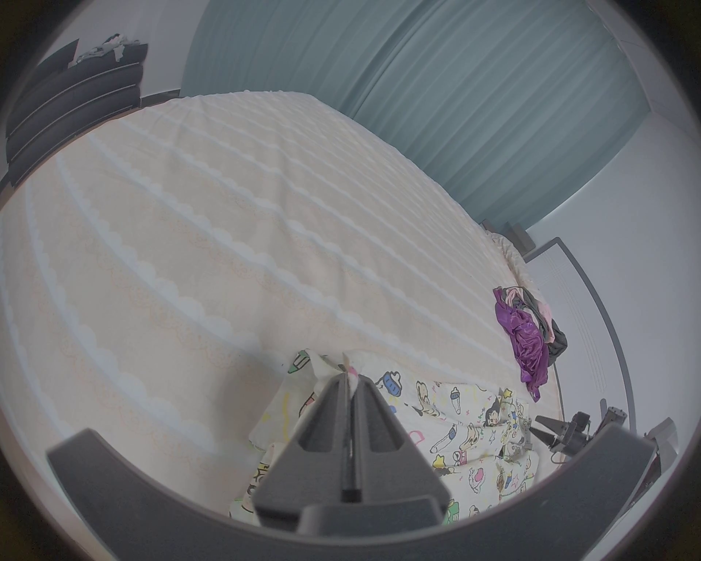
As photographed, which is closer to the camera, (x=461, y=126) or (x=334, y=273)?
(x=334, y=273)

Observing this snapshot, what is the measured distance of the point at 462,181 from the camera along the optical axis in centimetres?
120.6

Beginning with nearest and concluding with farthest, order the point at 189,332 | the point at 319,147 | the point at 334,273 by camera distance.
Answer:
the point at 189,332 → the point at 334,273 → the point at 319,147

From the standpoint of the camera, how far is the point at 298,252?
0.22 meters

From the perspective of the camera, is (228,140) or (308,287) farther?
(228,140)

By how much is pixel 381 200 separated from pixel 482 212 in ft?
4.68

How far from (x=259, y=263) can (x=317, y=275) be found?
6.6 centimetres

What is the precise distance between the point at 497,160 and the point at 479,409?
5.195ft

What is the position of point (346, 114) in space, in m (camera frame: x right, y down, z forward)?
(-0.024, -1.124, 1.039)

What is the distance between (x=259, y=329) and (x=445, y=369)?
257 millimetres

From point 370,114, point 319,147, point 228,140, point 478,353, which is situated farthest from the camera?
point 370,114

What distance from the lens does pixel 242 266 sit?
6.82 inches

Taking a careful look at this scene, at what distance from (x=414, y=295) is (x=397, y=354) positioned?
0.12m

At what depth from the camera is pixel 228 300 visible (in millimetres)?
150

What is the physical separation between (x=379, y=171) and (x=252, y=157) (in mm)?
398

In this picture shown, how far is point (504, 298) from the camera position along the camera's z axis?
60.9 centimetres

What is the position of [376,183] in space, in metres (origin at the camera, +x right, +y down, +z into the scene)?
(0.070, -0.255, 0.467)

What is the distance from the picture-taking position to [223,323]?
0.457ft

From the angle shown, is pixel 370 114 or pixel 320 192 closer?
pixel 320 192

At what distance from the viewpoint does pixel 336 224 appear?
0.935ft

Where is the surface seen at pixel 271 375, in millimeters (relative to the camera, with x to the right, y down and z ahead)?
(-64, 77, 138)

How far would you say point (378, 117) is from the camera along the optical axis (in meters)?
1.02

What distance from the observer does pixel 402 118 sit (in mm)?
995
